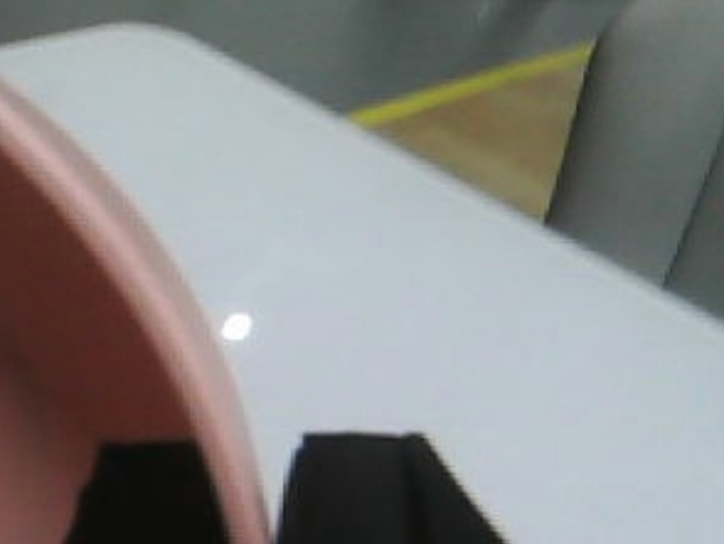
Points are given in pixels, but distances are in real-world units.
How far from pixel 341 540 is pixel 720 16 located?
1.048m

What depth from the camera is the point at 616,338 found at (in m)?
0.638

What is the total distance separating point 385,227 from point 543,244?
0.092 meters

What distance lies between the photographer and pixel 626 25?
3.500 ft

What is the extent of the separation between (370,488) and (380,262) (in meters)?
0.545

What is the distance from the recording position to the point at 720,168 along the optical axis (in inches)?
44.11

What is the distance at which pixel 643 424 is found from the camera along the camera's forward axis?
0.577 metres

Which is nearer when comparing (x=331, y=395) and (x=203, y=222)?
(x=331, y=395)

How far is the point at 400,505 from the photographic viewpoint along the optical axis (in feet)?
0.335

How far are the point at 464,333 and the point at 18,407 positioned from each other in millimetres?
472

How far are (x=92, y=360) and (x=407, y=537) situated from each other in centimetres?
4.6

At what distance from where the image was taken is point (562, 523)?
0.504 m

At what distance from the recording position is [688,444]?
1.876ft

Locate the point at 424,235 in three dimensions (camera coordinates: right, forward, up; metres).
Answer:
(0.035, 0.684, 0.021)

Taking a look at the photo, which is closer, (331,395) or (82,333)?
(82,333)

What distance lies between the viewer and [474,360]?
1.942 ft

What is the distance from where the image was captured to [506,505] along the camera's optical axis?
0.505 m

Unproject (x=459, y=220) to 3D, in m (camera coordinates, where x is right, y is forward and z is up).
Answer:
(0.056, 0.707, 0.030)

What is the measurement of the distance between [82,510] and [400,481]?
2.7cm

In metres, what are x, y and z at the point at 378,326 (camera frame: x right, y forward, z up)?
(0.008, 0.598, -0.026)

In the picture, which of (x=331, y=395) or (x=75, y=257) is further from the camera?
(x=331, y=395)

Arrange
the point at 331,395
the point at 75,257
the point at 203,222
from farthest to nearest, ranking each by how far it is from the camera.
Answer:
1. the point at 203,222
2. the point at 331,395
3. the point at 75,257

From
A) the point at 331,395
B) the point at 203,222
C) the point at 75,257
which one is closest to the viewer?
the point at 75,257
